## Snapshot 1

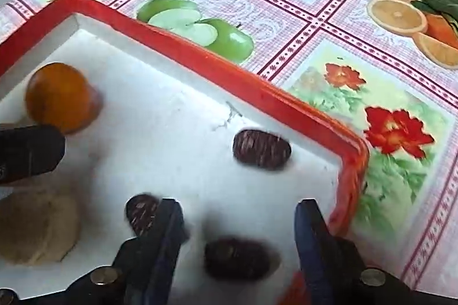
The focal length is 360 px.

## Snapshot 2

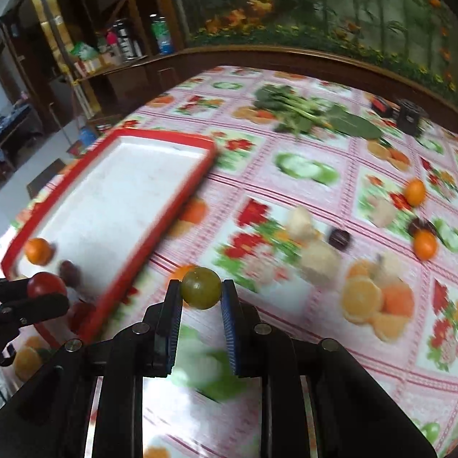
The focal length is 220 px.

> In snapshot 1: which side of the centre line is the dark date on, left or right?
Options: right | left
left
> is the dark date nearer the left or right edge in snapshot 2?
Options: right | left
right
